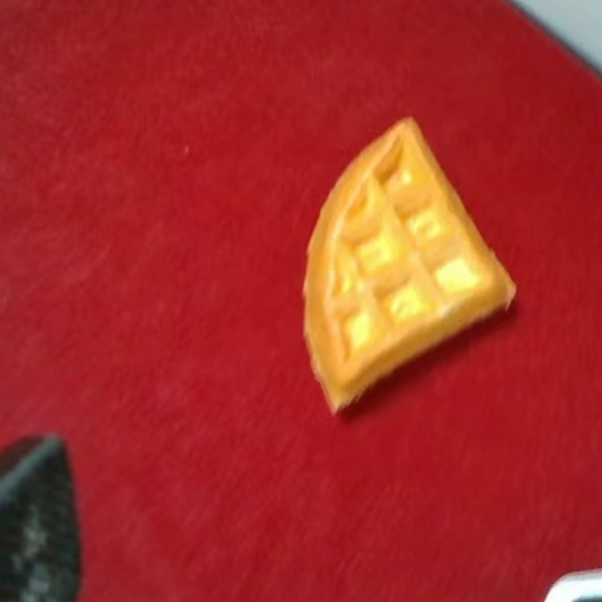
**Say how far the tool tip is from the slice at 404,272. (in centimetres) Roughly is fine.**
approximately 25 centimetres

